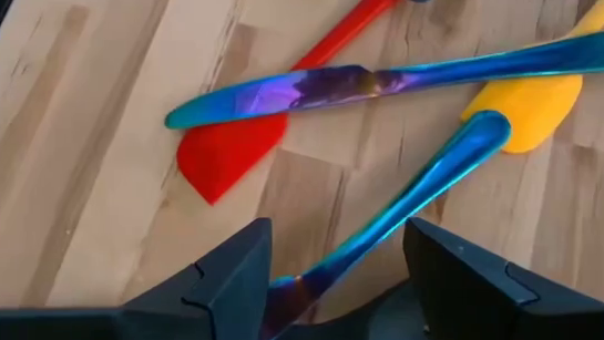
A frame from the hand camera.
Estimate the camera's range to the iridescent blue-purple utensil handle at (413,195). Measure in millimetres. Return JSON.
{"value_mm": 166}
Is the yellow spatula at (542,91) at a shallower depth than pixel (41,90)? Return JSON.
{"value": true}
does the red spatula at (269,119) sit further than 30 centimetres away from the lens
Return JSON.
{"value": false}
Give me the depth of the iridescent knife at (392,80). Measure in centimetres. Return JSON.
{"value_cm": 17.8}
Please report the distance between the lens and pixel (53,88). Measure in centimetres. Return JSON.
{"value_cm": 20.5}
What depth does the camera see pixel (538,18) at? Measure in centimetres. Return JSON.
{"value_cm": 18.8}
